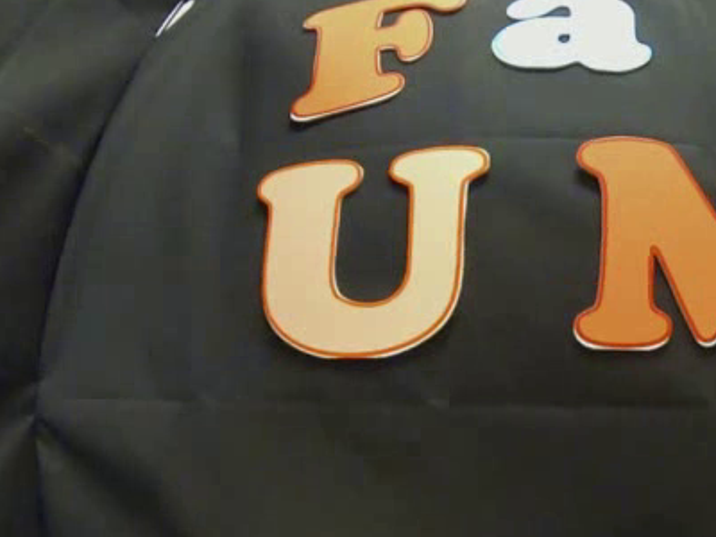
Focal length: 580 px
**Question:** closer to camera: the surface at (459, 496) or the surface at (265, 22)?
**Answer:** The surface at (459, 496) is in front.

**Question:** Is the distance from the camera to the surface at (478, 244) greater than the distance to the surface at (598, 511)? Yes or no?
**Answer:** Yes.

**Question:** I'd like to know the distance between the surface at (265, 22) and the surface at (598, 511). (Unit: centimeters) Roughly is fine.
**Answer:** Approximately 100 cm.

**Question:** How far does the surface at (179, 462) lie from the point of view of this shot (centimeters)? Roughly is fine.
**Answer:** The surface at (179, 462) sits about 70 cm away.

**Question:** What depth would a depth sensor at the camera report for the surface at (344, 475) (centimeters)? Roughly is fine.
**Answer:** That's 66 cm.

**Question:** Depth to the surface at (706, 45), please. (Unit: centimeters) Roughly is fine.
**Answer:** It's 74 cm away.

